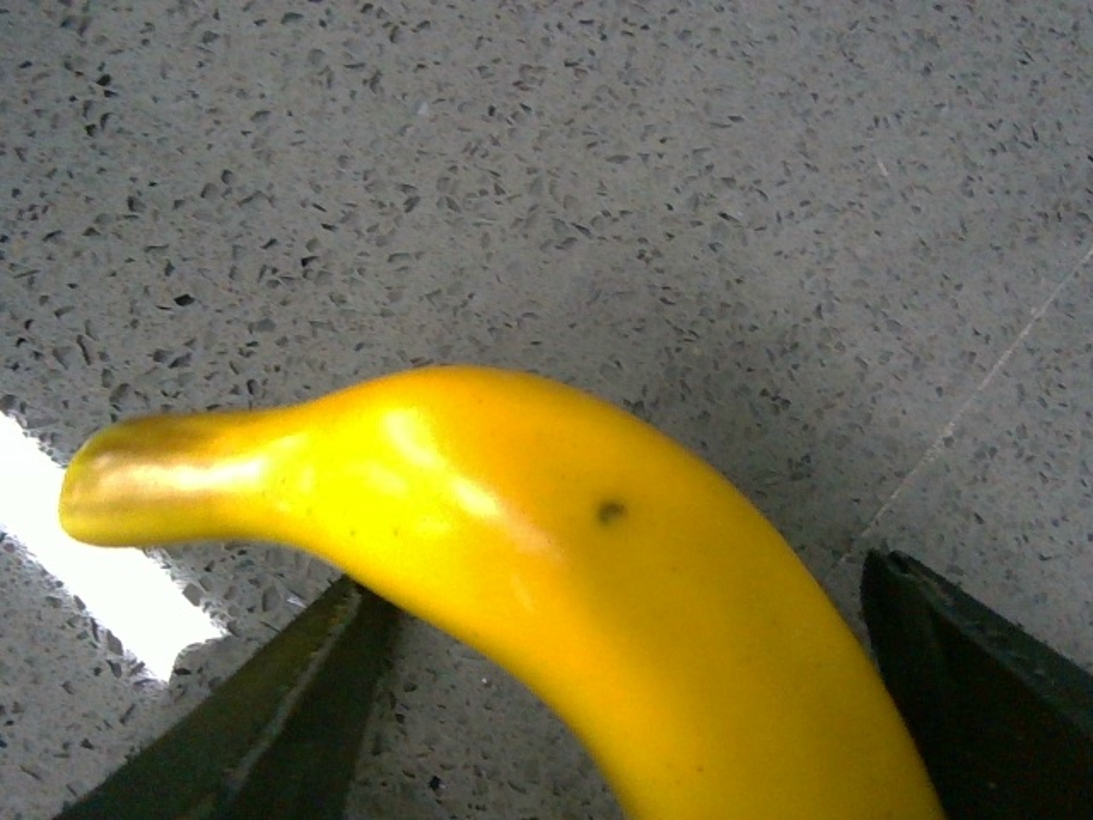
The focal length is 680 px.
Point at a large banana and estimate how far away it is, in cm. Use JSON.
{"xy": [525, 516], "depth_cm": 7.4}
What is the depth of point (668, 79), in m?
0.135
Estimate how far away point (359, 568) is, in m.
0.081
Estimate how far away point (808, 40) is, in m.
0.143
